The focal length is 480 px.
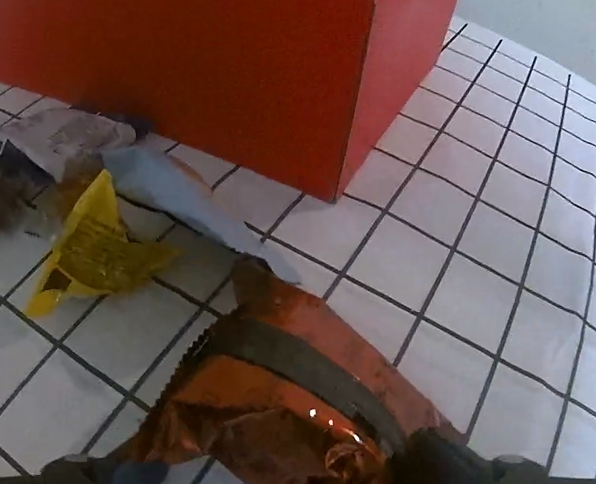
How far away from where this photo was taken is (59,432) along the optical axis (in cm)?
15.0

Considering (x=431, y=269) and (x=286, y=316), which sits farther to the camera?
(x=431, y=269)

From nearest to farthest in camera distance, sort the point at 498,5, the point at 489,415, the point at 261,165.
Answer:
the point at 489,415
the point at 261,165
the point at 498,5

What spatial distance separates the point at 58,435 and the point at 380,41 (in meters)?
0.20

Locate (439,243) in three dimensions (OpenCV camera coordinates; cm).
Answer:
(6.9, 0.0, 23.3)

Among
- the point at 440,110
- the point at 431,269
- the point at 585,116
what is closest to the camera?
the point at 431,269

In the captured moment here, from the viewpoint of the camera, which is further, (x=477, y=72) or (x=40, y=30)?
(x=477, y=72)

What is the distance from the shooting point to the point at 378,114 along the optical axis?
0.25 m

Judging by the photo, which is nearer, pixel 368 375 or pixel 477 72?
pixel 368 375

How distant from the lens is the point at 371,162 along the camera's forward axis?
0.877ft

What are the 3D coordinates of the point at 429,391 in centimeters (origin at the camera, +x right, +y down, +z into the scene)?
(5.2, 5.7, 17.9)

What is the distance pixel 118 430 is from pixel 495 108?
12.76 inches

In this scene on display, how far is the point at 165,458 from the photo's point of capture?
10.4 centimetres

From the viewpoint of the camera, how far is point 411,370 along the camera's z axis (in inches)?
7.28

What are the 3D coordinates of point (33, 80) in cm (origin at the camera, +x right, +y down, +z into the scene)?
(-17.3, -11.4, 27.9)

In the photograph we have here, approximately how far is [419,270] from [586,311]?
0.309ft

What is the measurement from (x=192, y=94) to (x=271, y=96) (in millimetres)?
45

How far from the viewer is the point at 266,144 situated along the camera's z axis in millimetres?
231

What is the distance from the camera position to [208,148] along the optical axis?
0.25 meters

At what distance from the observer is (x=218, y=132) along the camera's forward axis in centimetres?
23.9

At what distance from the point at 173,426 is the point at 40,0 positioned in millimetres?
241

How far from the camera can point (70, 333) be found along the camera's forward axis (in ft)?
0.58

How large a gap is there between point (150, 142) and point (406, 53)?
0.484 feet
